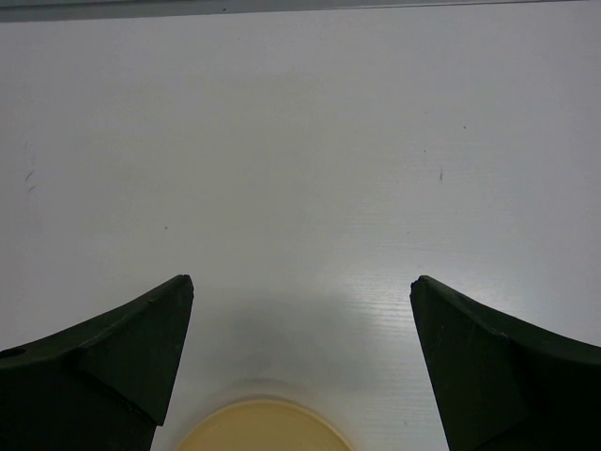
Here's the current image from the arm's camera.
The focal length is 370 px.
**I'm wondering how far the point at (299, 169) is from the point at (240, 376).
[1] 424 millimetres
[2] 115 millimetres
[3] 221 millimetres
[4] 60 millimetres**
3

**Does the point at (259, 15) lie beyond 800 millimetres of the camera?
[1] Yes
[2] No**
2

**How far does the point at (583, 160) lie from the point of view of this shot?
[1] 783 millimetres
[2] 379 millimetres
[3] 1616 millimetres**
2

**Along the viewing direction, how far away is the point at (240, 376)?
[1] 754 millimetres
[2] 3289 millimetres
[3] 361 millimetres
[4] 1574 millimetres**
3

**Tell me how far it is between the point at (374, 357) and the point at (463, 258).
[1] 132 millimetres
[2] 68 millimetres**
1

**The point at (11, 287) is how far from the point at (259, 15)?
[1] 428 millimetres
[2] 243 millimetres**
1

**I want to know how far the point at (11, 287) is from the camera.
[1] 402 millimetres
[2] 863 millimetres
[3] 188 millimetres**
1

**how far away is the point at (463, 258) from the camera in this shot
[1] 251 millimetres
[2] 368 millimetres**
2

